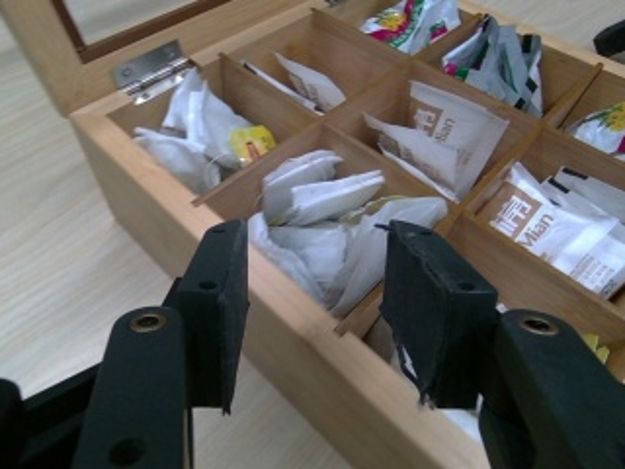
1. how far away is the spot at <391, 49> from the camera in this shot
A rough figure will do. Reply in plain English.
The distance between the lens and the spot at <391, 49> is 225 mm.
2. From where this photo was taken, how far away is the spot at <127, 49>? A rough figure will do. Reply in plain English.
The spot at <127, 49> lies at roughly 191 mm from the camera.
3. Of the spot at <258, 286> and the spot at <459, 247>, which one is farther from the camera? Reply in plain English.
Of the spot at <459, 247> and the spot at <258, 286>, the camera is farther from the spot at <459, 247>.
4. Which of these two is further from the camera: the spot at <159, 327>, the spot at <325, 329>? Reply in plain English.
Looking at the spot at <159, 327> and the spot at <325, 329>, the one further back is the spot at <325, 329>.
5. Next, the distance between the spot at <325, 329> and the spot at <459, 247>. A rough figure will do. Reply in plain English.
The spot at <325, 329> and the spot at <459, 247> are 73 mm apart.
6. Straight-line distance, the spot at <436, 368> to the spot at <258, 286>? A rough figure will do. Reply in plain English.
The straight-line distance between the spot at <436, 368> and the spot at <258, 286> is 72 mm.
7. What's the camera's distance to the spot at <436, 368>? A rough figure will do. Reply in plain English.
The spot at <436, 368> lies at roughly 79 mm from the camera.
